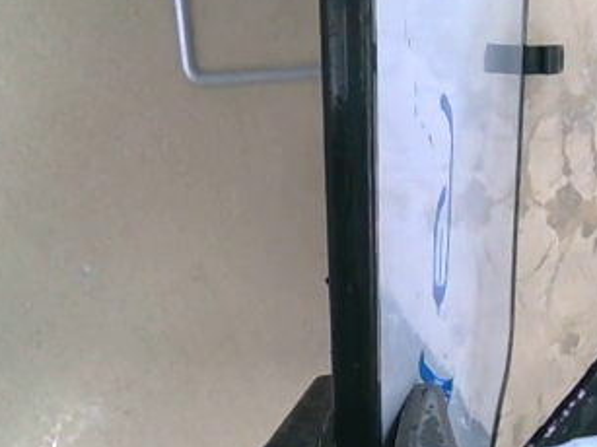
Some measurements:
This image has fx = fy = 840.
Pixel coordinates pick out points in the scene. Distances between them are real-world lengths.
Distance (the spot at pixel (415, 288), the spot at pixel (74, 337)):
24 cm.
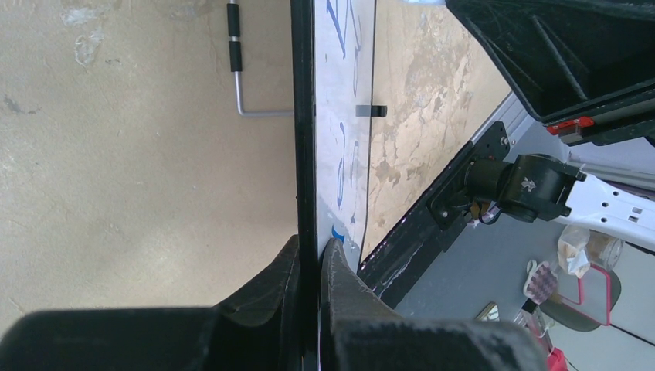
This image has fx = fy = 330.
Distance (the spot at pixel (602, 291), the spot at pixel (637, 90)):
115 cm.
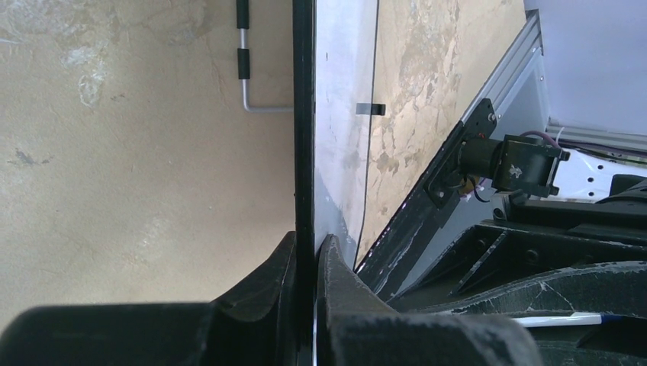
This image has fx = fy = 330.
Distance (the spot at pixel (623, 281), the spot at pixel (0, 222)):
35 cm.
